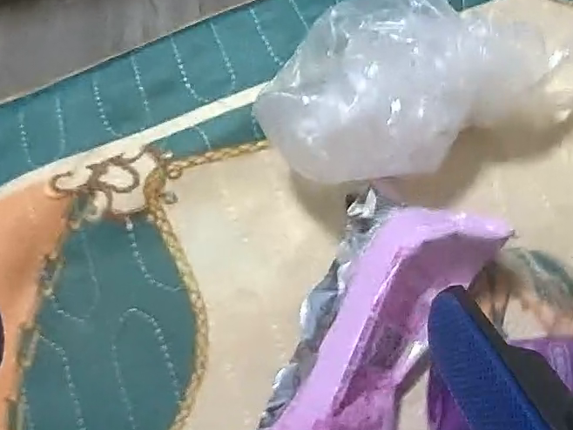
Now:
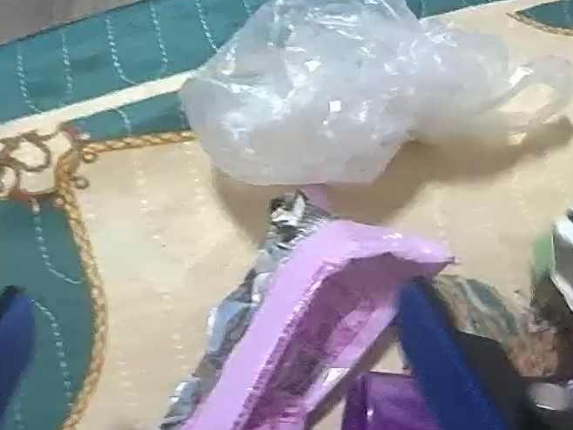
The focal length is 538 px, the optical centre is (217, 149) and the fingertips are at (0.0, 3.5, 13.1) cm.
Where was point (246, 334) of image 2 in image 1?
[336, 319]
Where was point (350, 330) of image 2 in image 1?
[428, 306]
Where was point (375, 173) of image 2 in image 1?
[437, 161]
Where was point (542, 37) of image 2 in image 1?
out of view
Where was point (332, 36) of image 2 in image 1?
[385, 41]
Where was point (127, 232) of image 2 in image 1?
[217, 239]
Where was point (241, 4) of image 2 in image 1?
[297, 17]
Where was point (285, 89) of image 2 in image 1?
[349, 95]
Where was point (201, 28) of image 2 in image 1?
[263, 43]
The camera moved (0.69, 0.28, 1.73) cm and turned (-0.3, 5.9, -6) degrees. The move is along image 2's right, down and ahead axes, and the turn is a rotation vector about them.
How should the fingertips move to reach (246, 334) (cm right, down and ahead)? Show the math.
In image 1: (336, 319)
Lens distortion: too large to triangulate
Depth by eye ~ 13.8 cm
Right of the camera ~ 0.8 cm
Down from the camera ~ 5.0 cm
Offset = (right, down, depth) - fingertips = (0.8, 5.0, 13.8) - (0.0, 3.5, 13.1) = (0.8, 1.5, 0.7) cm
Between the fingers? maybe
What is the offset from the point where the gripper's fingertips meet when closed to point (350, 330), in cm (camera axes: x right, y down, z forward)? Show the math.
In image 1: (428, 306)
Lens distortion: too large to triangulate
Depth by eye ~ 14.6 cm
Right of the camera ~ 3.9 cm
Down from the camera ~ 5.2 cm
Offset = (right, down, depth) - fingertips = (3.9, 5.2, 14.6) - (0.0, 3.5, 13.1) = (3.9, 1.7, 1.5) cm
Between the fingers? no
